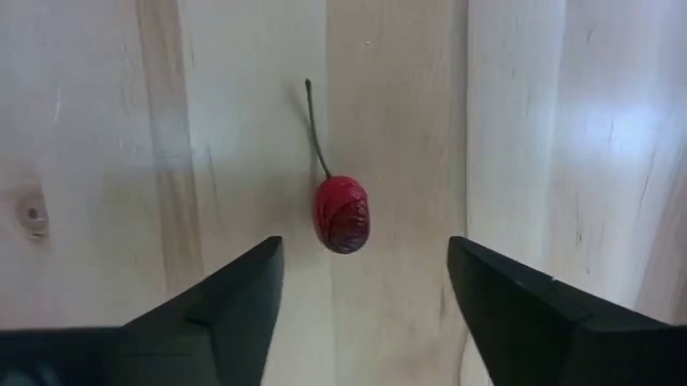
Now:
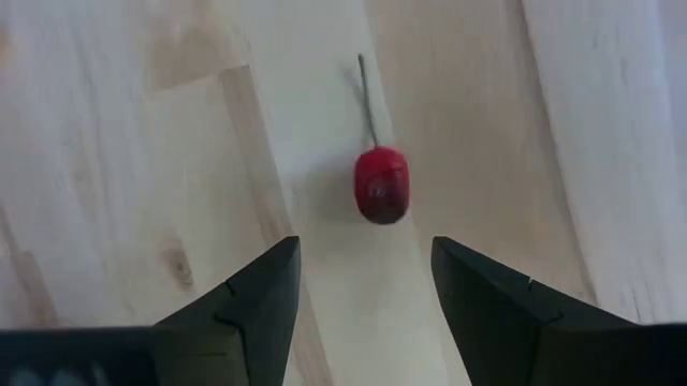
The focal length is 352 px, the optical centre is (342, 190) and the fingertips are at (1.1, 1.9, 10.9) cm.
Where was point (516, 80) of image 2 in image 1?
[449, 87]
